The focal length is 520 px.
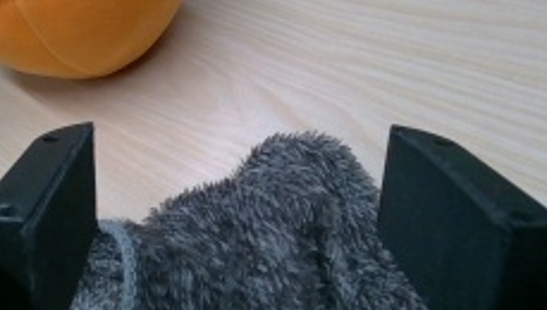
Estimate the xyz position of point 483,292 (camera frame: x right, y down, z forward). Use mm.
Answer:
(28, 19, 78)

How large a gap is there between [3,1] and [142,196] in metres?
0.098

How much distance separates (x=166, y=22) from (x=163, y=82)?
1.17 inches

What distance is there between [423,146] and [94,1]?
0.536ft

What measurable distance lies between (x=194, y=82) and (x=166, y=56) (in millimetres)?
29

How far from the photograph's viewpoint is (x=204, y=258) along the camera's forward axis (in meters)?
0.153

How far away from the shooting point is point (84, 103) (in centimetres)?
24.6

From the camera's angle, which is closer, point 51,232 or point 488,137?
point 51,232

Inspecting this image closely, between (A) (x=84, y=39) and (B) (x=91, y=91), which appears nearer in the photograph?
(A) (x=84, y=39)

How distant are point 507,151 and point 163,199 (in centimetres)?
13.5

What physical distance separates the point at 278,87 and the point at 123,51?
0.075 m

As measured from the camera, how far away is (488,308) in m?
0.077

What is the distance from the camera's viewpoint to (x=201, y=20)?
28.9cm

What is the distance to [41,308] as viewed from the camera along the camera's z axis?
0.209 ft

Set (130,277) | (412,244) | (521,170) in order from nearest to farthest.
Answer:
(412,244)
(130,277)
(521,170)

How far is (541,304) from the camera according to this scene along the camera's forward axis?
7.6 centimetres

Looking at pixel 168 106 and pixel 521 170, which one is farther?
pixel 168 106

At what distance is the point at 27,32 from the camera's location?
0.668 feet

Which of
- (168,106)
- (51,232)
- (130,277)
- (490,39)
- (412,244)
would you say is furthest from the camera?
(490,39)

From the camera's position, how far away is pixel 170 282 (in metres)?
0.146

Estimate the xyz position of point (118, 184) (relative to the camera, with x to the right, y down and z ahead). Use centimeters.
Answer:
(-6.5, 1.3, 21.2)

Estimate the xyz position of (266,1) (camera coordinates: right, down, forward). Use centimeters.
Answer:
(-0.5, -8.9, 29.8)

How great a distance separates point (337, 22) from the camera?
0.919 feet
